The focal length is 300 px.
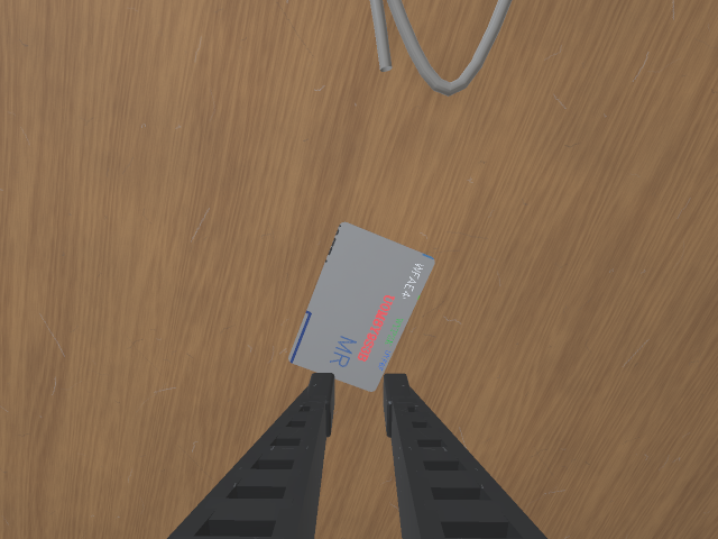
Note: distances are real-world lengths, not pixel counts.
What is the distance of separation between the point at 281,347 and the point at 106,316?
0.10 meters

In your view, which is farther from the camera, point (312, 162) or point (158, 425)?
point (158, 425)

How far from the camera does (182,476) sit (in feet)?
0.63

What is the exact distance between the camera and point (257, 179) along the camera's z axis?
0.15 meters

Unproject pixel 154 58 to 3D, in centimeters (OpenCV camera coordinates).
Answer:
(-9.5, -9.8, 14.1)

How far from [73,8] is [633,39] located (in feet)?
0.83

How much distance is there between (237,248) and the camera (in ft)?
0.53

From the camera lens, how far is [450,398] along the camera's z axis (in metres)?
0.18

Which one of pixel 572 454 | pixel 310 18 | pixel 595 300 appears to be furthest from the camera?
pixel 572 454

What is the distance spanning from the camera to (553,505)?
195 mm

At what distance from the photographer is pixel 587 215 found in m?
0.15

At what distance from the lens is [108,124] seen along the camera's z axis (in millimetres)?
147

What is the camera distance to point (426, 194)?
153mm

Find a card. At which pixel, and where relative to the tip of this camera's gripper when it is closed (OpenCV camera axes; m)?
[360,307], offset (0.001, -0.016, 0.072)

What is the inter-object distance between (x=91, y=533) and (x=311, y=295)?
0.23m

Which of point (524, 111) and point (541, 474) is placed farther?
point (541, 474)

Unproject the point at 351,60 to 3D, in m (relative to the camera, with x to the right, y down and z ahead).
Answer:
(-0.003, -0.097, 0.140)

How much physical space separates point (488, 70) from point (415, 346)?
0.14 meters
